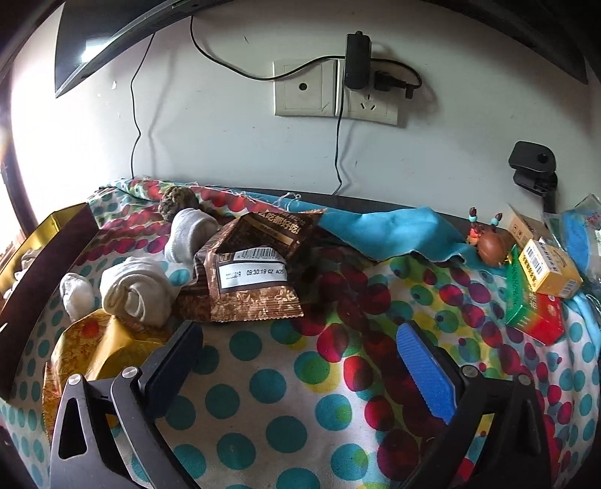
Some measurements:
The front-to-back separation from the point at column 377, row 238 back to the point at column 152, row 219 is 5.7 cm.
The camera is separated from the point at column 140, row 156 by 36.9 cm.
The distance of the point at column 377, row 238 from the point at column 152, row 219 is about 30.9 cm.
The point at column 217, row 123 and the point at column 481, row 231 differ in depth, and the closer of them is the point at column 481, row 231.
